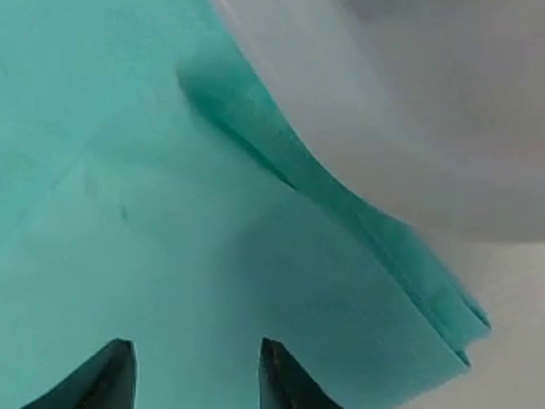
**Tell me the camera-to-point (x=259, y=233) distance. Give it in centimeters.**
Estimated at 21.0 centimetres.

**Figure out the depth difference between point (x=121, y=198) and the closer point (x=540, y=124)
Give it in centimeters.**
Point (x=121, y=198) is farther by 10.0 centimetres.

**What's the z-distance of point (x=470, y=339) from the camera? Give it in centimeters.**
Approximately 21.8 centimetres.

